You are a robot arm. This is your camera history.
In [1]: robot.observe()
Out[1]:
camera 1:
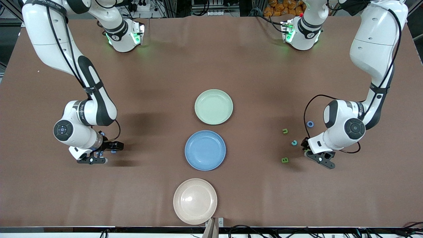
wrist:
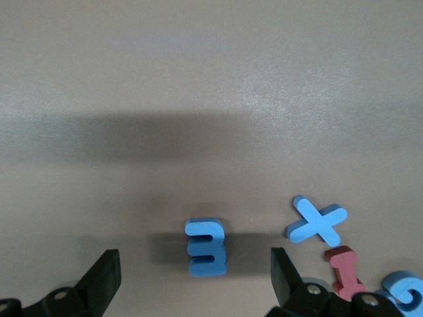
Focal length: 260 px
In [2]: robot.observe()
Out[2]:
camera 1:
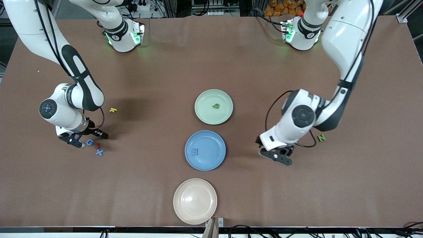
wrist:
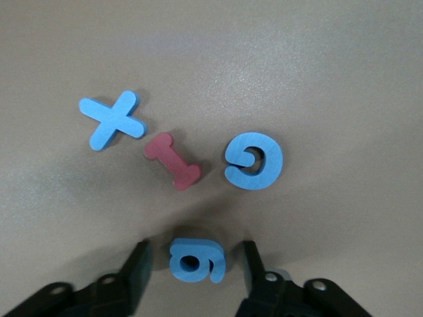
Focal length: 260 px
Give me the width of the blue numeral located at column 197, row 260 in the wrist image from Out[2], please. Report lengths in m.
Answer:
approx. 0.032 m
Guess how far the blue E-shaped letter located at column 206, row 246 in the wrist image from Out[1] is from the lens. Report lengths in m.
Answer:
approx. 0.157 m
